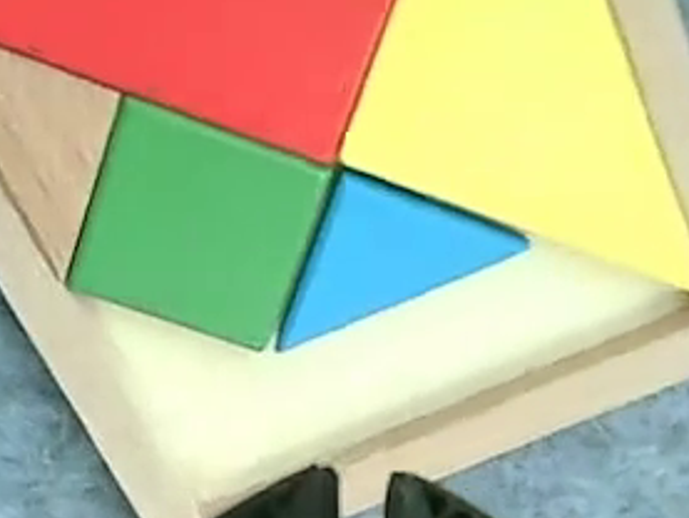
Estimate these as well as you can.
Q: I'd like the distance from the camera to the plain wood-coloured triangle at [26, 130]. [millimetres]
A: 175mm
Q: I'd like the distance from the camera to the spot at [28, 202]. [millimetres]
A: 180mm
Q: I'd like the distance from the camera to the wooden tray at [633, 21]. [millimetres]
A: 163mm
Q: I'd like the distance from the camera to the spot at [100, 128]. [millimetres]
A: 174mm
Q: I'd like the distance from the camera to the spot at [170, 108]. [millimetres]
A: 172mm
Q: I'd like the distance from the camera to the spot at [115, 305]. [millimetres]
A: 192mm
